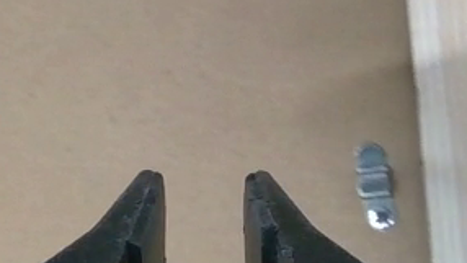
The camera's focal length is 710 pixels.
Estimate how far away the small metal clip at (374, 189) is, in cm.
19.0
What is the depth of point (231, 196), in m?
0.205
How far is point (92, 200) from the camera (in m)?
0.223
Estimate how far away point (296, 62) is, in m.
0.189
